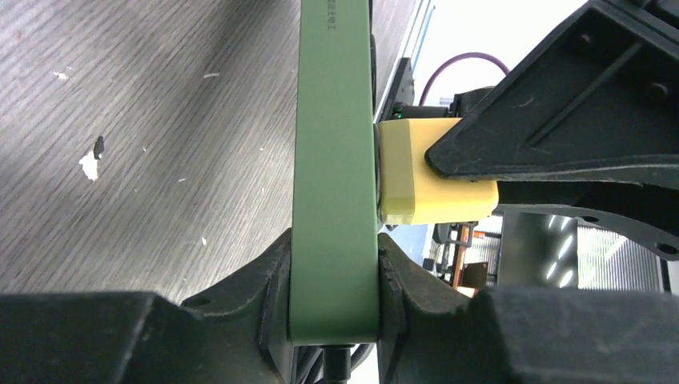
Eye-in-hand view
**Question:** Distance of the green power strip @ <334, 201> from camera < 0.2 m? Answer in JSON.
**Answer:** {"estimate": true}

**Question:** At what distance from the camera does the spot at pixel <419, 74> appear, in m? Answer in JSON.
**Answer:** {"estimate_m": 0.527}

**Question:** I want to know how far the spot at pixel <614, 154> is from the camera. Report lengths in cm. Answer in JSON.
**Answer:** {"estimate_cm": 11.6}

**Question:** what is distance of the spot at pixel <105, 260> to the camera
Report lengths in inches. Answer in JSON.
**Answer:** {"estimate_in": 4.7}

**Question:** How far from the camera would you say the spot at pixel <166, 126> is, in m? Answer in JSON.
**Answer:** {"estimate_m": 0.136}

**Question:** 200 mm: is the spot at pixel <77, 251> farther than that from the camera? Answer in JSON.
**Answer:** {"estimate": false}

